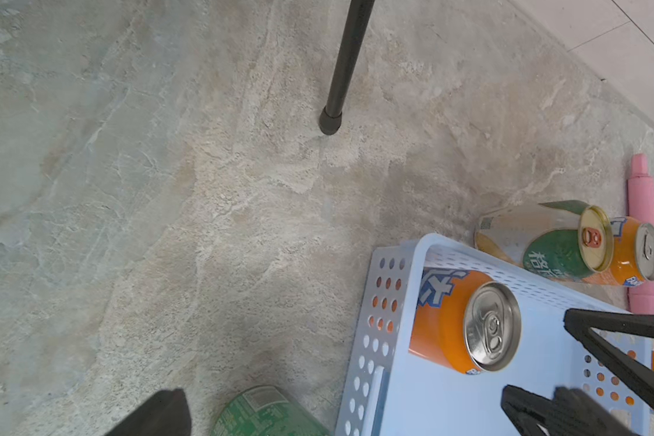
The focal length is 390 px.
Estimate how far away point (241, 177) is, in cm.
29.2
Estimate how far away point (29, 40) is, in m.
0.236
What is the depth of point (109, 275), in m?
0.243
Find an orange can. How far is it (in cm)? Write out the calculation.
Pixel: (466, 314)
Edges: (416, 312), (521, 331)
Span in pixels = √((521 − 416)² + (331 − 312)²) = 107 px
True span ≈ 7.2 cm
Distance = focal length × true span ÷ span in pixels = 390 × 7.2 ÷ 107 = 26.2 cm
